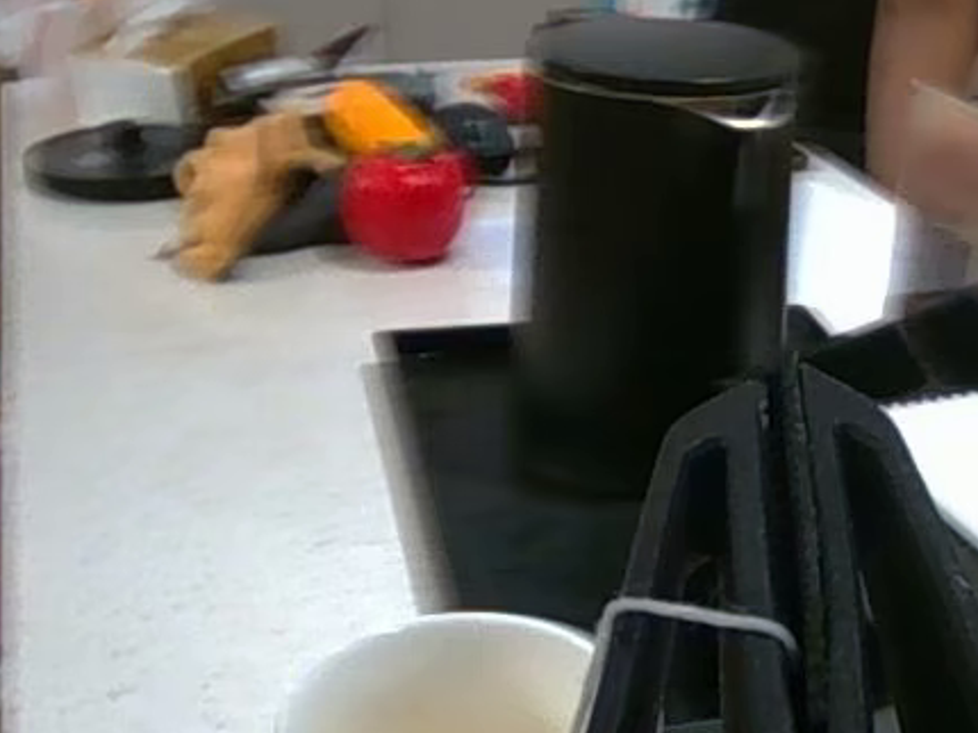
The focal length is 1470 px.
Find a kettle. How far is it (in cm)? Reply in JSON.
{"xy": [667, 94], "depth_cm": 57.1}
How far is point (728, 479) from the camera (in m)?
0.111
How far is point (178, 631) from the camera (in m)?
0.559
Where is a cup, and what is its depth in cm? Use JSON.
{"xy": [435, 713], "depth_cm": 40.8}
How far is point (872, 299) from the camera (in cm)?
90.1
